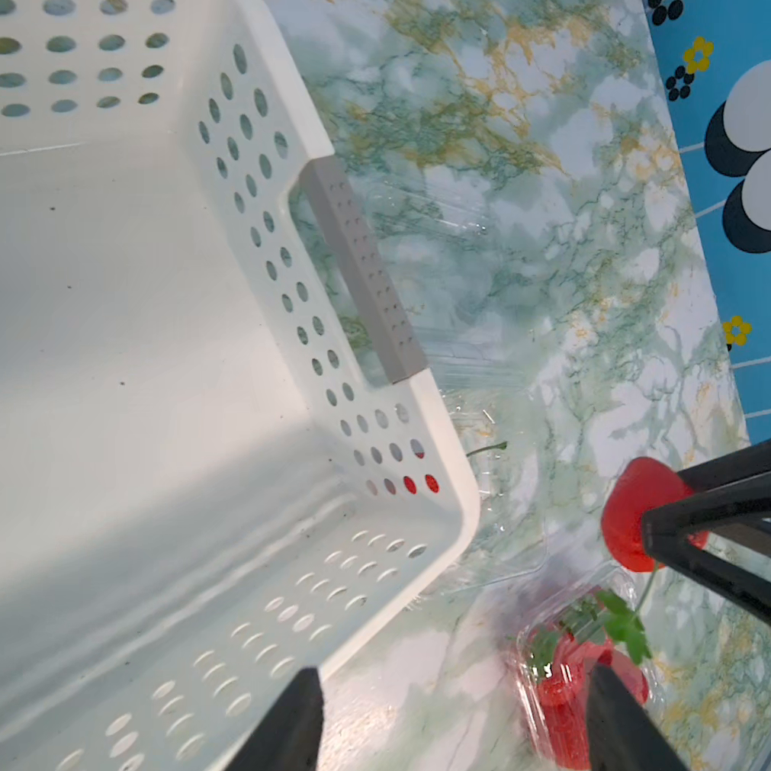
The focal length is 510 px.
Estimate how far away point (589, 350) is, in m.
0.397
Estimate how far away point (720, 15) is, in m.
0.548
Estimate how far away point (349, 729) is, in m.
0.248
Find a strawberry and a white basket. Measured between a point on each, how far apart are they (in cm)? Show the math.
Strawberry: at (652, 486), depth ~ 19.9 cm
White basket: at (47, 442), depth ~ 19.1 cm
Offset in the image plane ~ 23.0 cm
Depth offset = 19.9 - 19.1 = 0.8 cm
Straight-line distance = sqrt(offset in the image plane**2 + depth offset**2) = sqrt(23.0**2 + 0.8**2) = 23.0 cm
